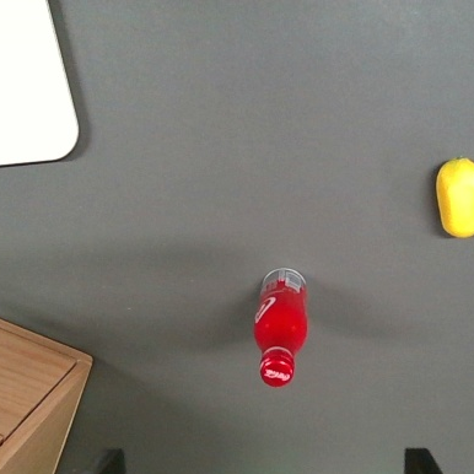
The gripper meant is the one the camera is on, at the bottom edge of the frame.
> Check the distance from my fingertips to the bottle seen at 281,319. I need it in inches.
11.2 inches
